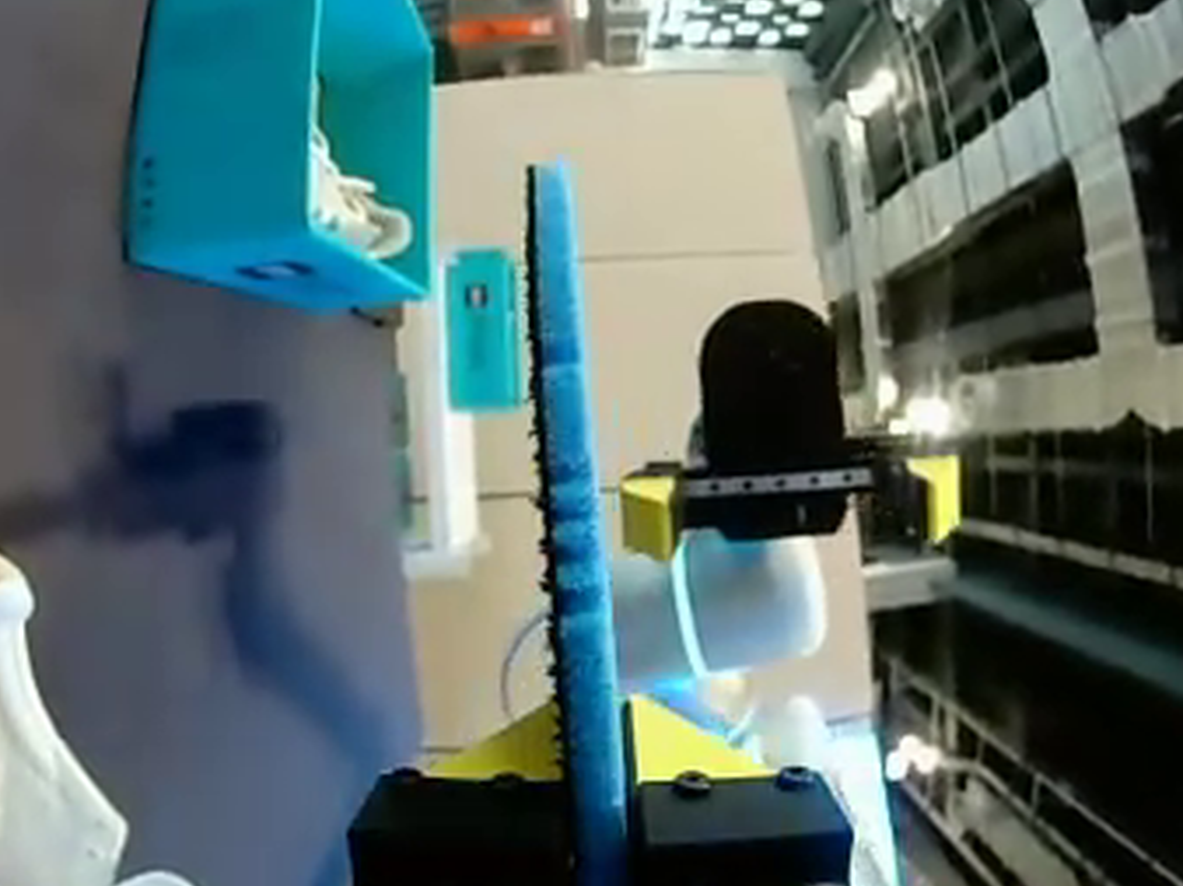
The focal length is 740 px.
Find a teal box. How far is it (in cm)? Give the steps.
Pixel: (484, 278)
Edge pixels: (479, 249), (485, 410)
Size in the image = sqrt((485 - 479)**2 + (410 - 249)**2) = 161 px
Physical size ~ 40.6 cm
Distance from the camera = focal length * physical size / size in the image = 740 * 40.6 / 161 = 186.6 cm
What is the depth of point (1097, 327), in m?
4.48
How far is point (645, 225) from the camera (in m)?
2.54
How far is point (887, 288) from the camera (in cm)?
742.9
